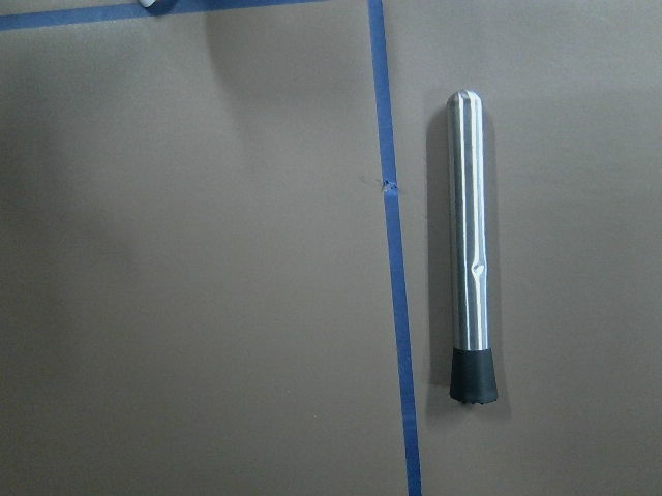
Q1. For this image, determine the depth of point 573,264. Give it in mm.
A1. 341

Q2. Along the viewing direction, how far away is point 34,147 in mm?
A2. 327

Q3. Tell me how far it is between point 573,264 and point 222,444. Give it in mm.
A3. 280

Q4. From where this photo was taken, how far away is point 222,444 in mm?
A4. 342

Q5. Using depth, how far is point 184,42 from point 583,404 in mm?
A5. 379

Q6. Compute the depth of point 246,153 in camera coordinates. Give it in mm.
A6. 331

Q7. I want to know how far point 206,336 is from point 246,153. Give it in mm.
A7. 131

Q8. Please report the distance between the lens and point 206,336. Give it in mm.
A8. 338

